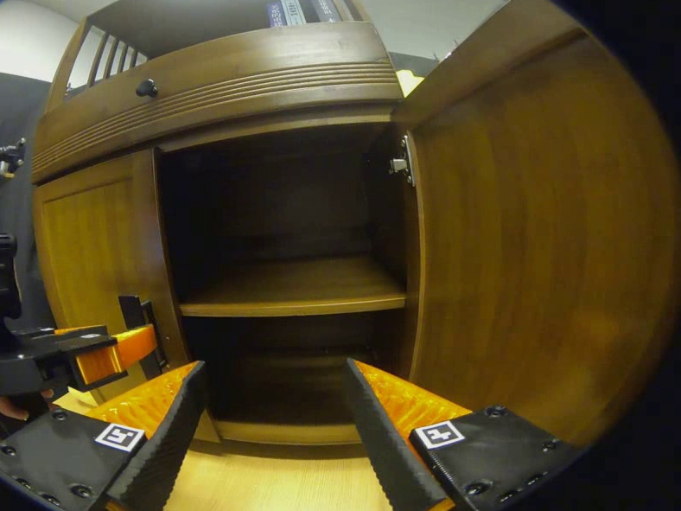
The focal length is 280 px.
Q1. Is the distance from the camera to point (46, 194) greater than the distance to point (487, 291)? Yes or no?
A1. yes

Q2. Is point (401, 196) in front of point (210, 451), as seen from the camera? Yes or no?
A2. yes

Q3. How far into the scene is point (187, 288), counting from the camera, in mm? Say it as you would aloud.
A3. three hundred one millimetres

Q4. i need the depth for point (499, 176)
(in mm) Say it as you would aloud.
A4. one hundred thirty-two millimetres

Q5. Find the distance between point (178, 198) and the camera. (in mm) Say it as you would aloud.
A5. two hundred eighty-seven millimetres

